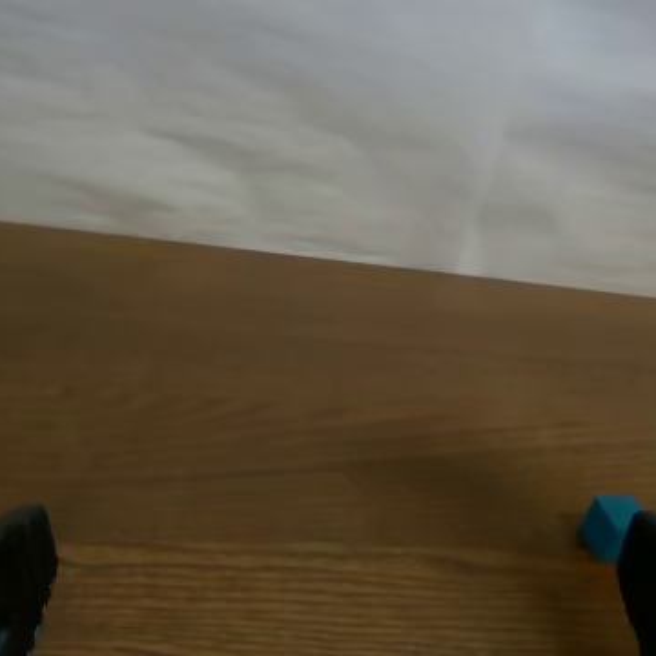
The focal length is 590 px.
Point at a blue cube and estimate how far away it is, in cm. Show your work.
Location: (611, 512)
Edge pixels: (594, 552), (620, 496)
Span in pixels = √((620 − 594)² + (552 − 496)²) = 62 px
Real span ≈ 3.7 cm
Distance from the camera = focal length × real span / span in pixels = 590 × 3.7 / 62 = 35.2 cm
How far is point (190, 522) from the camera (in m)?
0.314
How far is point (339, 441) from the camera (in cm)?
39.2
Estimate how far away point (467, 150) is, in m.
0.610
